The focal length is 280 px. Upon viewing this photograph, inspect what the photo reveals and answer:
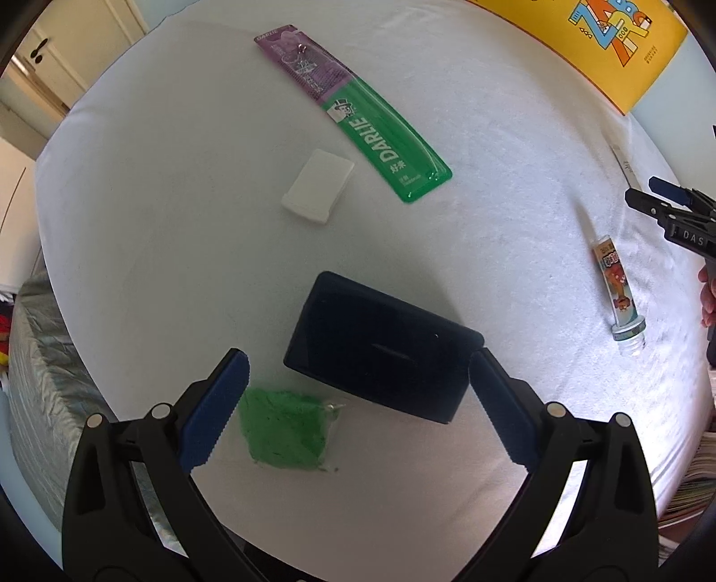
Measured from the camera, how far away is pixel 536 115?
185 mm

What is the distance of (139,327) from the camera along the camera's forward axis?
0.491 feet

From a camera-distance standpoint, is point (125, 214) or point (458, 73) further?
point (458, 73)

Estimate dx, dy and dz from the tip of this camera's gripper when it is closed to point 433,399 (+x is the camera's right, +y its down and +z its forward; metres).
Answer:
(0.038, 0.027, 0.004)

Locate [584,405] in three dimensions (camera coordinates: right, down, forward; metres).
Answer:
(0.176, 0.097, 0.151)

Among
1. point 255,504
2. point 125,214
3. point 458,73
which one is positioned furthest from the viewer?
point 458,73

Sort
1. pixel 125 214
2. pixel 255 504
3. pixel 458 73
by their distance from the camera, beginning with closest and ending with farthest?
1. pixel 255 504
2. pixel 125 214
3. pixel 458 73

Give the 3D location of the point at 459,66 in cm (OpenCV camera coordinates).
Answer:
(9.2, -20.1, 18.9)

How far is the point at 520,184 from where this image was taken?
6.77 inches

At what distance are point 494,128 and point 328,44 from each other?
16.9cm

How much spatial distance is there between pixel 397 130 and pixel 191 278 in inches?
6.58

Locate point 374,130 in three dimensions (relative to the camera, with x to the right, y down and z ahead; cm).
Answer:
(0.9, -10.4, 17.0)

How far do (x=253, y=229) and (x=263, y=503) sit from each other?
7.21 inches

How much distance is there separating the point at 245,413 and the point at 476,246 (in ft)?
0.572

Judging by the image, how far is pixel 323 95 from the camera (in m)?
0.175

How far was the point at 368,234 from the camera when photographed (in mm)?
162

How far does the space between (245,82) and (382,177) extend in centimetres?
15.6

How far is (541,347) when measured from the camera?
0.511 feet

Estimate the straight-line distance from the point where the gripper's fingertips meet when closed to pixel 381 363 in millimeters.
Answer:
14

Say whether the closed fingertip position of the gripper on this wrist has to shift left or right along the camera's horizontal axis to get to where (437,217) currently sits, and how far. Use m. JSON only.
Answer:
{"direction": "right", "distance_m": 0.048}

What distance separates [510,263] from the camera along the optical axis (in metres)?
0.163

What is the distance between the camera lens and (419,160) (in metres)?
0.167

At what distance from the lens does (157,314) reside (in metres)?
0.152

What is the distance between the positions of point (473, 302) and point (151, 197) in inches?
9.49

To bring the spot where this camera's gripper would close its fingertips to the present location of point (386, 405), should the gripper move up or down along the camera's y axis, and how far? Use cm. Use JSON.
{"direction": "down", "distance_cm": 2.9}

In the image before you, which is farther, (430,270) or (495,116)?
(495,116)
